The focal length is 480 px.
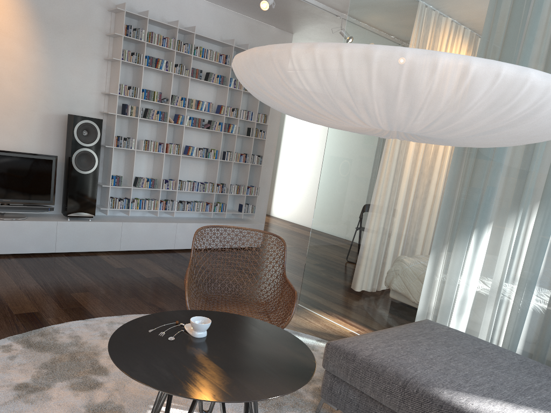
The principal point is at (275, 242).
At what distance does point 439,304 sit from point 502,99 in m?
2.01

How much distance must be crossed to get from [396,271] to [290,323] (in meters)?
0.91

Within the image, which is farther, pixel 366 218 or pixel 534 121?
pixel 366 218

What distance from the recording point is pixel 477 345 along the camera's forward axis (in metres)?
2.58

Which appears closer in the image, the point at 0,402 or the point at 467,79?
the point at 467,79

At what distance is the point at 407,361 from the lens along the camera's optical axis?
223 cm

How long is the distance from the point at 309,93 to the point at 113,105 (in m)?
3.71

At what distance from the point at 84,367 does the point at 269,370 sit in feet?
4.14

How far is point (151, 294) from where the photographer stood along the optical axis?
12.8 ft

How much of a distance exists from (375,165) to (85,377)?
2418mm

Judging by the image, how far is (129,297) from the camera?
3736mm

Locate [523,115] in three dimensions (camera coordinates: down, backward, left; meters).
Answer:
(-0.40, -1.50, -0.78)

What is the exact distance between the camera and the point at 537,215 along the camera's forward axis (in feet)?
8.95

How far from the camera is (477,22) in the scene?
9.76ft

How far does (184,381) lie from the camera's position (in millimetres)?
1668

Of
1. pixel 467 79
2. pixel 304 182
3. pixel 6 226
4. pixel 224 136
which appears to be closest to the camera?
pixel 467 79

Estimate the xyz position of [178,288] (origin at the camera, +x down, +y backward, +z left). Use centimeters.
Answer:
(40, -414, 84)

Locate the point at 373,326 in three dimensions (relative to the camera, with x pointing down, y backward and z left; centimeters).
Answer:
(64, -360, -74)

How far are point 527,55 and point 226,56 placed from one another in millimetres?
3481

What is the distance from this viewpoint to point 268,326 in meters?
2.30

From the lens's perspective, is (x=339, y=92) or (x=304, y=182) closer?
(x=339, y=92)

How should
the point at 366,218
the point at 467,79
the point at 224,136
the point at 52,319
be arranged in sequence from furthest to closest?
1. the point at 224,136
2. the point at 366,218
3. the point at 52,319
4. the point at 467,79

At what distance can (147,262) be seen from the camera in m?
4.78
